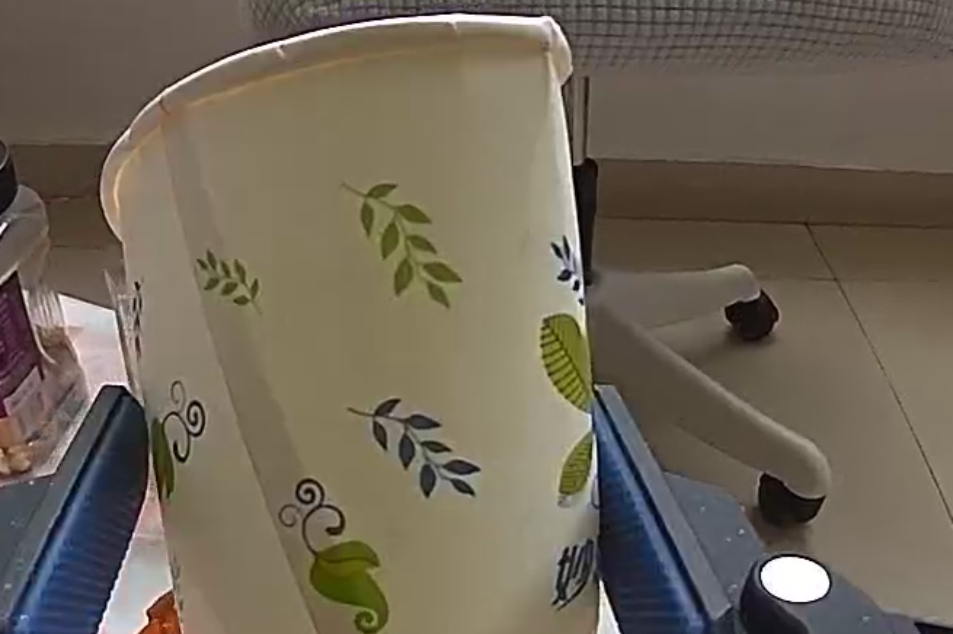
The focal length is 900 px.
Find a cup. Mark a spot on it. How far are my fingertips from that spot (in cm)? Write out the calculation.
Where the fingertips would meet: at (372, 433), depth ≈ 12.9 cm
Cup: at (344, 215), depth ≈ 9.3 cm
Ahead = object depth − fingertip depth = 9.3 − 12.9 = -3.6 cm
Right of the fingertips ≈ -0.3 cm
Down from the fingertips ≈ -3.3 cm
Straight-line distance = √(ahead² + right² + down²) = √((-3.6)² + (-0.3)² + (-3.3)²) = 4.9 cm
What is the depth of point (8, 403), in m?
0.427
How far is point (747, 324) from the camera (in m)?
0.979
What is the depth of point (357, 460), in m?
0.089
